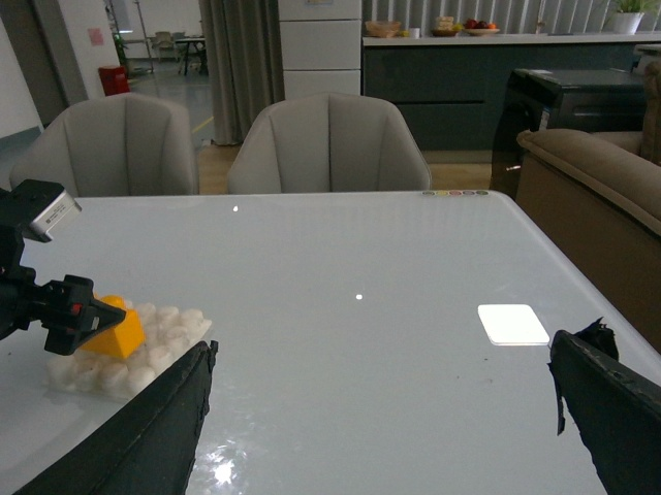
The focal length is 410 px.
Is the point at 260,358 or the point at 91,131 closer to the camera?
the point at 260,358

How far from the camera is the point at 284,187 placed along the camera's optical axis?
40.31 inches

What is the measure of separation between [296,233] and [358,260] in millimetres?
142

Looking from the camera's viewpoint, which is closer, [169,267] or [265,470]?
[265,470]

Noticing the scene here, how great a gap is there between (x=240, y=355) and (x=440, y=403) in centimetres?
22.2

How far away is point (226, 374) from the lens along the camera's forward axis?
0.439 metres

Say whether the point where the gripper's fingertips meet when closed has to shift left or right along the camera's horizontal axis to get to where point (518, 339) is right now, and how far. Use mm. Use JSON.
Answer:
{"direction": "right", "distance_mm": 214}

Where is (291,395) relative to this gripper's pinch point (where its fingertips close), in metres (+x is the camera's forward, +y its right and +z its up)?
(0.316, -0.048, -0.123)

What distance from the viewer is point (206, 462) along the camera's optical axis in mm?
354

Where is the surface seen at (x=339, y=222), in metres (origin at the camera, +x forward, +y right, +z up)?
(0.772, 0.015, 0.057)

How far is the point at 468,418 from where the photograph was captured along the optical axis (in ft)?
1.277

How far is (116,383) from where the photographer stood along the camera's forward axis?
1.289 ft

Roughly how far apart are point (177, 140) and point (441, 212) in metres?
0.662

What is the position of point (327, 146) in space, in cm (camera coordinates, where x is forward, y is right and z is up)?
(100.6, -0.8, 25.9)

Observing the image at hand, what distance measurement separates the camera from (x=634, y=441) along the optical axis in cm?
7.5

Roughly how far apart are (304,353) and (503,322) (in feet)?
0.825

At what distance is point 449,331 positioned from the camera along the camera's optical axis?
49.9 centimetres

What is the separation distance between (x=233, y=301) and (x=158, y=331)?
12.1cm

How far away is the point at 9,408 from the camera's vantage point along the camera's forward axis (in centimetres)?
40.3

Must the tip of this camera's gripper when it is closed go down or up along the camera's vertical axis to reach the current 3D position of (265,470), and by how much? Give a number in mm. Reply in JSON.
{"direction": "down", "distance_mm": 163}

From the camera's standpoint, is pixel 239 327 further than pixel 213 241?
No

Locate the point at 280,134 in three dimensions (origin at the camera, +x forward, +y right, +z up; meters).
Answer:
(1.000, -0.123, 0.288)

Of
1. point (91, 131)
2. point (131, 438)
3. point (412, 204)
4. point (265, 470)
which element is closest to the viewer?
point (131, 438)

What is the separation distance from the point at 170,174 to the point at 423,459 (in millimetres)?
885

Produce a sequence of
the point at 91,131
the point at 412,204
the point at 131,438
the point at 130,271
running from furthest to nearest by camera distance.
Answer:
the point at 91,131, the point at 412,204, the point at 130,271, the point at 131,438

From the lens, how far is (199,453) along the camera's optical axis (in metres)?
0.360

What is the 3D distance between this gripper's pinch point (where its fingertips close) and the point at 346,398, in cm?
33.6
